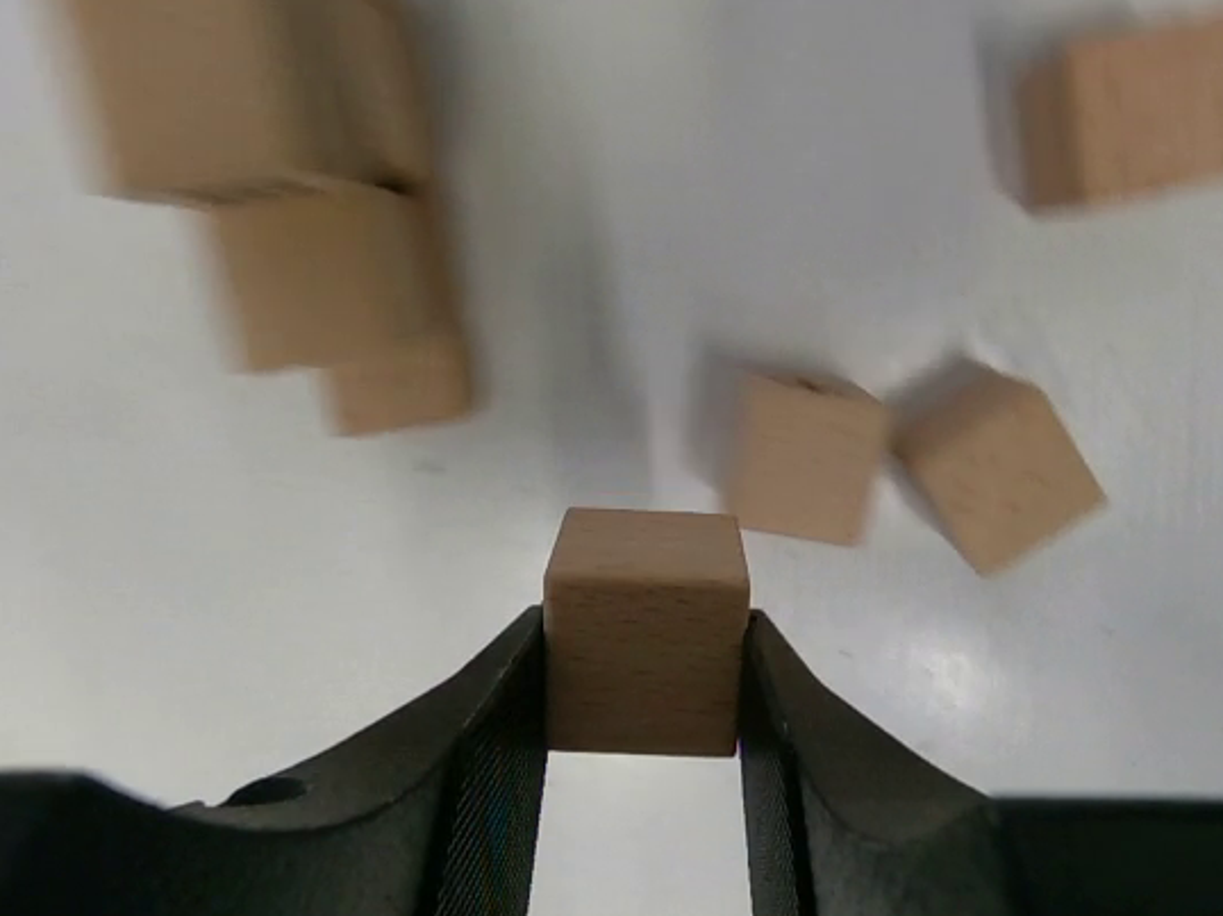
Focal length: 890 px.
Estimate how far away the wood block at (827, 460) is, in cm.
18.9
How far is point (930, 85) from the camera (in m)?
0.20
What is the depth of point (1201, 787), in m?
0.24
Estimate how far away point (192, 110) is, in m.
0.13
